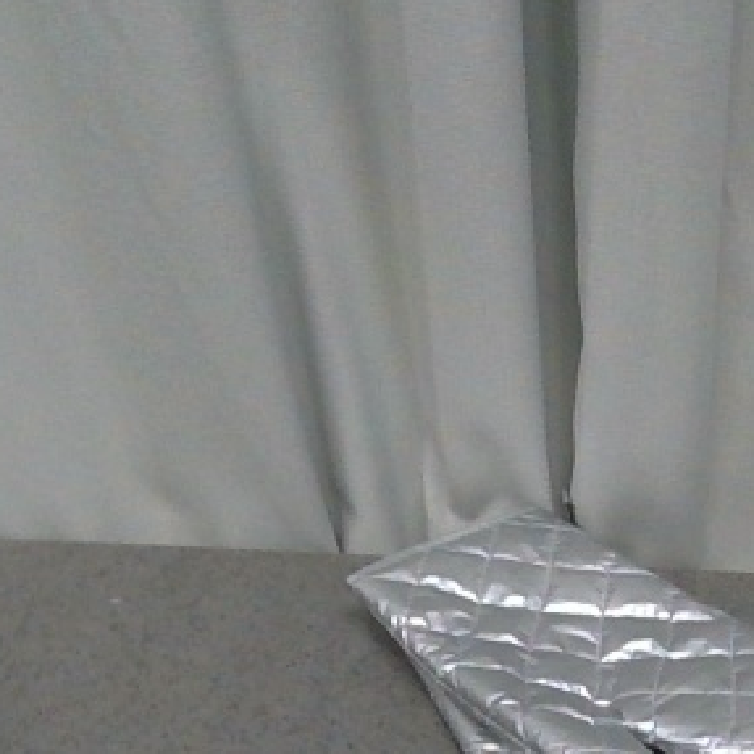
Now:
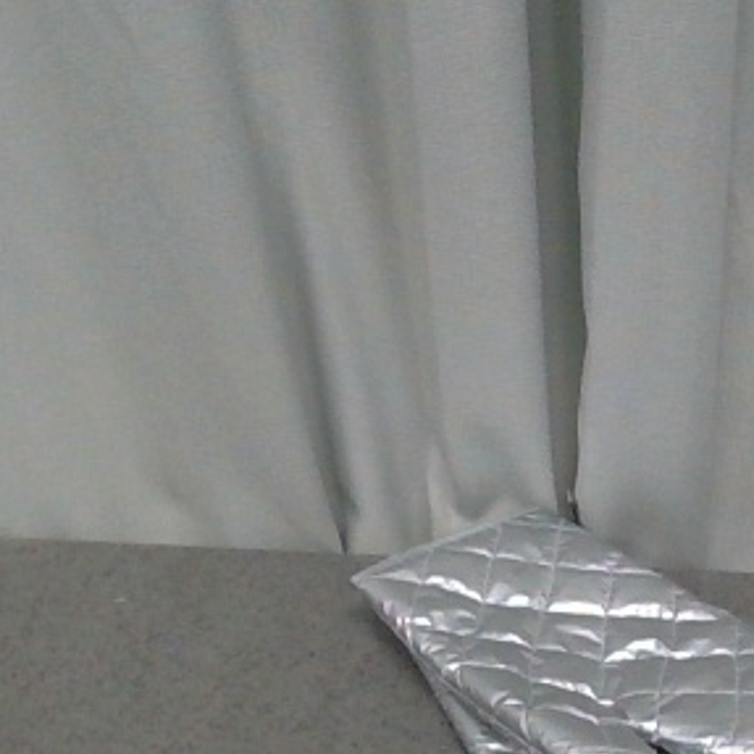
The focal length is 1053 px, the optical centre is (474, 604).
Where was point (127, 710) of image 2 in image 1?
[122, 711]
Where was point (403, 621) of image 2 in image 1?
[398, 621]
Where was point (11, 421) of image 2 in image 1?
[6, 422]
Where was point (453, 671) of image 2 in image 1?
[448, 671]
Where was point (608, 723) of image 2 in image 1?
[603, 724]
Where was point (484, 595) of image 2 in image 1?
[480, 595]
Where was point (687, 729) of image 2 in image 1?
[682, 729]
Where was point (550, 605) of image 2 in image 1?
[546, 605]
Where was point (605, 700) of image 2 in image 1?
[601, 700]
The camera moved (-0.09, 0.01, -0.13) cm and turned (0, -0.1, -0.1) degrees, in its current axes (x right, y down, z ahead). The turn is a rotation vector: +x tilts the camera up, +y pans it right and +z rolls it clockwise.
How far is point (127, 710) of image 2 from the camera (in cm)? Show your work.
Same point in image 1: (122, 711)
Lens distortion: small
Corrected for the turn = (122, 711) rotated by (0, 0.1, 0.1) degrees = (124, 710)
Shift in x = 124 - 127 = -3 px, too small to triangulate
Depth ≈ 55.9 cm
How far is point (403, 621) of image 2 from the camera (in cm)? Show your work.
Same point in image 1: (398, 621)
Lens distortion: small
Corrected for the turn = (398, 621) rotated by (0, 0.1, 0.1) degrees = (400, 621)
Shift in x = 400 - 403 = -3 px, too small to triangulate
Depth ≈ 57.8 cm
